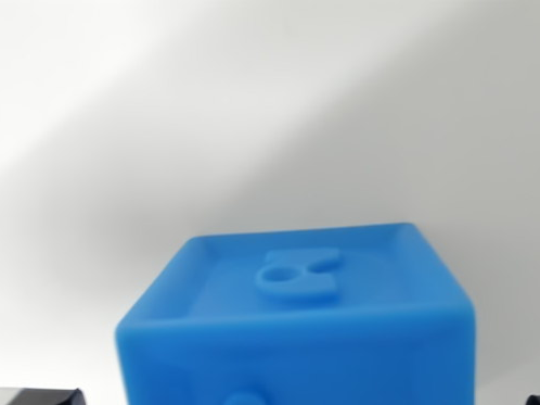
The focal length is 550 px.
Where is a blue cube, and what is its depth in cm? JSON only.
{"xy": [297, 363], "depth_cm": 8.7}
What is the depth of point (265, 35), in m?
0.12
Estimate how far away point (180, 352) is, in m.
0.09
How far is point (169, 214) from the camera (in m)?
0.13
